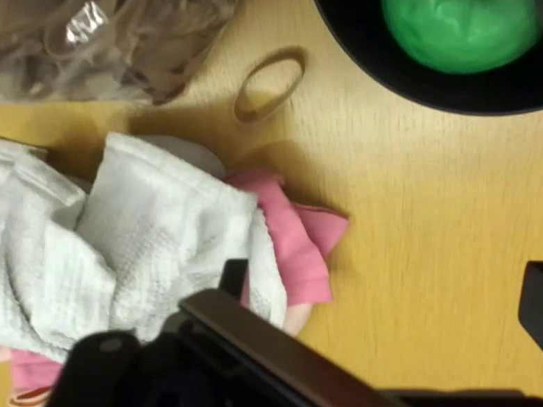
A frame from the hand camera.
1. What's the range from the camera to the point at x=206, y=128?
~33.5 centimeters
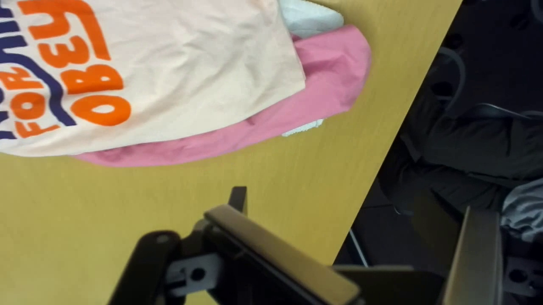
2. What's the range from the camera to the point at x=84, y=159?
~36.2 centimeters
